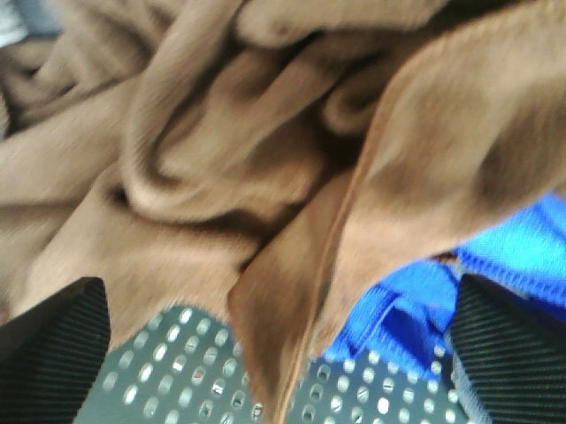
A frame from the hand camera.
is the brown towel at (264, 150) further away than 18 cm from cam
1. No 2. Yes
1
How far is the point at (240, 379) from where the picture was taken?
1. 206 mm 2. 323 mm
1
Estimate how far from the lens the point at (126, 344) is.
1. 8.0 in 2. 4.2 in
1
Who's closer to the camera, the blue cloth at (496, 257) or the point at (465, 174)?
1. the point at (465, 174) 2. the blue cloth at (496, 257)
1
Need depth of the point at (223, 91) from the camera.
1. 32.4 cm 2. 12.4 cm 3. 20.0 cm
2
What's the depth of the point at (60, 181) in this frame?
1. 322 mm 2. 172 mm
2
